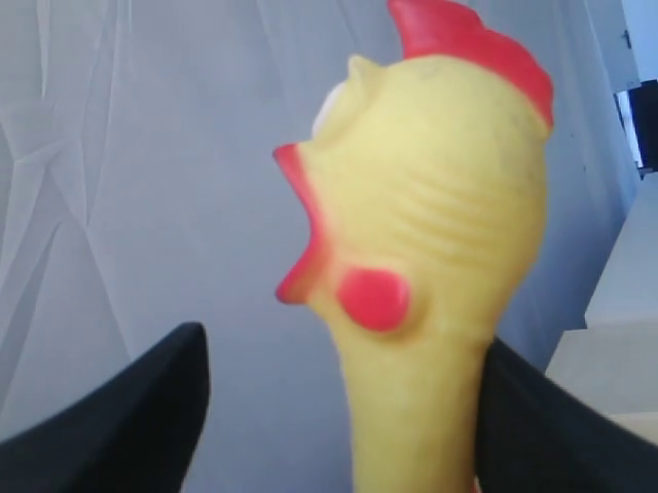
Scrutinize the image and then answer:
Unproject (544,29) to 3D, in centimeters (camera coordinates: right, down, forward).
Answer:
(58.6, -52.5, 138.4)

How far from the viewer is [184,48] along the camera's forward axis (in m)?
0.449

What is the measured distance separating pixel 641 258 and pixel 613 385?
18.89 inches

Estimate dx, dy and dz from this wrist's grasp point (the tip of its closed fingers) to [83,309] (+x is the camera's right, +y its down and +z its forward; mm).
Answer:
(-164, 26, 220)

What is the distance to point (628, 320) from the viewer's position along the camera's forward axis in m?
0.743

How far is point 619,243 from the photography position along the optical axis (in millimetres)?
1128

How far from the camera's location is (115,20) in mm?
403

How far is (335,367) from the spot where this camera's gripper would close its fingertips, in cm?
40.9

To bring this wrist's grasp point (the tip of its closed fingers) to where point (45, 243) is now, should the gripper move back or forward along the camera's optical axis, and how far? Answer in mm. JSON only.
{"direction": "forward", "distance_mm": 209}

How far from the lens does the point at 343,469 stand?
493 mm

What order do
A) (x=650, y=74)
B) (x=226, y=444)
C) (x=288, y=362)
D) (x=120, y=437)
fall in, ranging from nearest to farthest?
(x=120, y=437) < (x=226, y=444) < (x=288, y=362) < (x=650, y=74)

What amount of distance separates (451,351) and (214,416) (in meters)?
0.349

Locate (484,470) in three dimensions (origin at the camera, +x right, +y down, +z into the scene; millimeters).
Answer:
(31, 48, 100)

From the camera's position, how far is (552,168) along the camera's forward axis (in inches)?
48.43

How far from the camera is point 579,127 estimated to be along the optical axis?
57.54 inches

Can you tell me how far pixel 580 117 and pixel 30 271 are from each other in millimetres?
1530

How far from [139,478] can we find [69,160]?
318mm

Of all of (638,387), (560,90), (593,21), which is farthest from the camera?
(593,21)

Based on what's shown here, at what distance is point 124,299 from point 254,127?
21.1cm

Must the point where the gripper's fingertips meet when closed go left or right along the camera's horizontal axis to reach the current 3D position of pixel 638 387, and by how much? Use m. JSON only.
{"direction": "right", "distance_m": 0.350}

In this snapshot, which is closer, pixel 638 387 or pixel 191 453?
pixel 191 453

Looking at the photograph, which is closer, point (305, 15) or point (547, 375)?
point (305, 15)

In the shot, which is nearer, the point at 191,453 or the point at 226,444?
the point at 191,453

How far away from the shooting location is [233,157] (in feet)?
1.530

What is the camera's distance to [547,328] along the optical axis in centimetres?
99.8

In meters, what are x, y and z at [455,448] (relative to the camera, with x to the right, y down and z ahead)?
(0.025, 0.043, 0.098)

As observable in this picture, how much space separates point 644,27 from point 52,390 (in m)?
2.785
